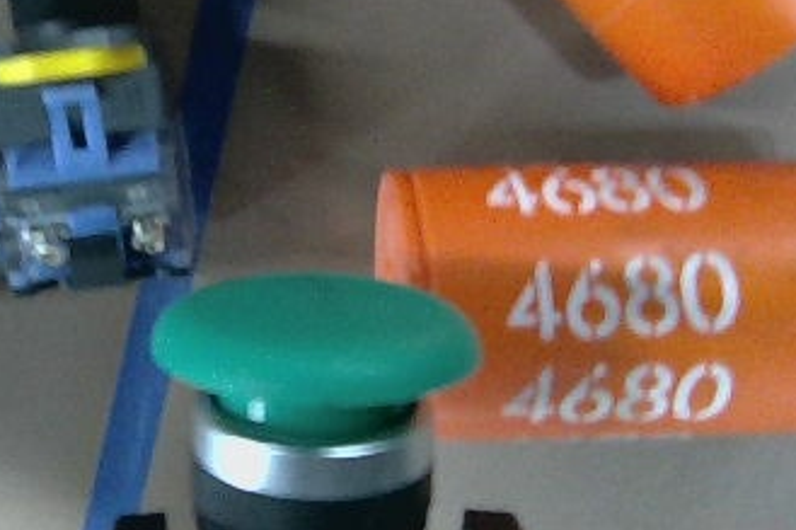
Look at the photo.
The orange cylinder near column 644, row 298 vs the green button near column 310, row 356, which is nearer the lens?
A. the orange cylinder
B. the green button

B. the green button

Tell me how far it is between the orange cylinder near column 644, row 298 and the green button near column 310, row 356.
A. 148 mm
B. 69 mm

B. 69 mm

